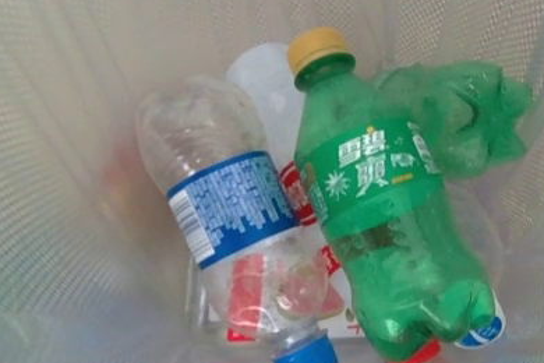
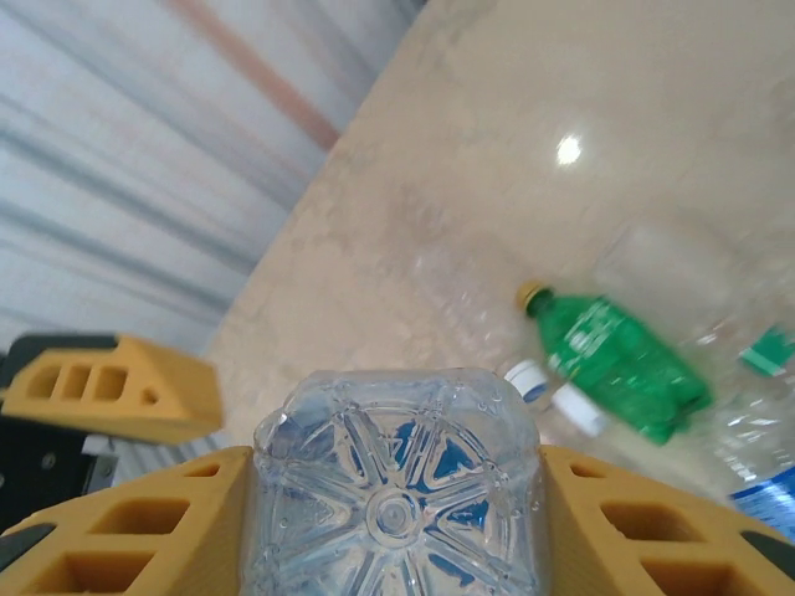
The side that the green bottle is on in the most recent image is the right.
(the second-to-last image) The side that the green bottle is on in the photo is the right.
